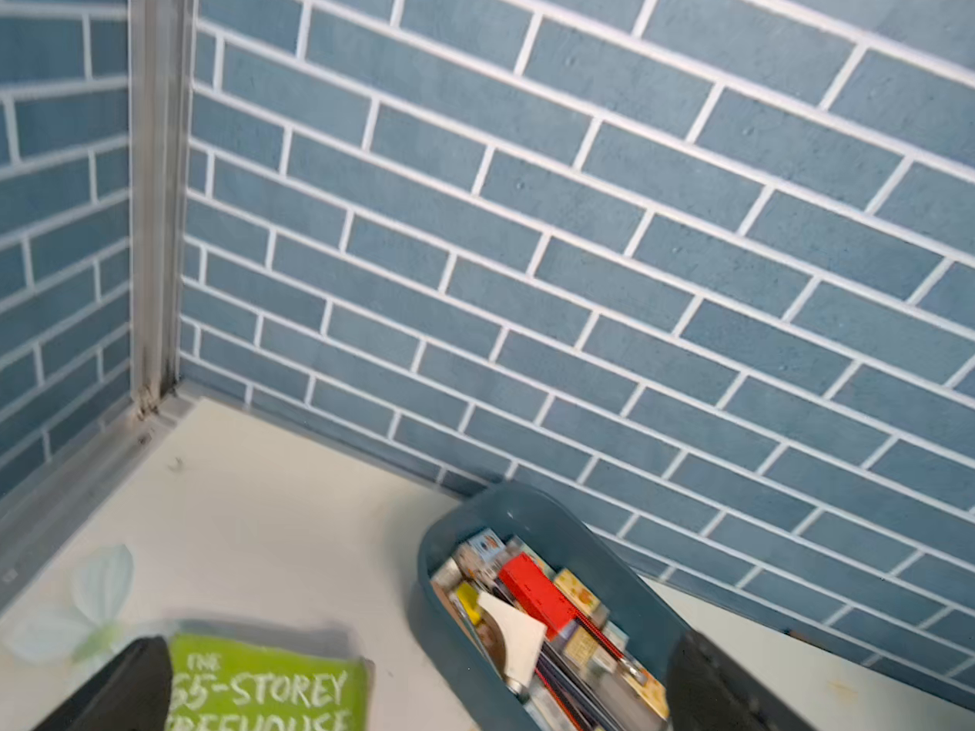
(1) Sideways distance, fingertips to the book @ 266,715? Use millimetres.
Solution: Left 86 millimetres.
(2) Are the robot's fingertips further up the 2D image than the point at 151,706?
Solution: Yes.
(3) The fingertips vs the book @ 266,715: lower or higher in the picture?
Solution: Higher.
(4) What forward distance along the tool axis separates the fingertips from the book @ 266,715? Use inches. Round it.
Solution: About 4 inches.
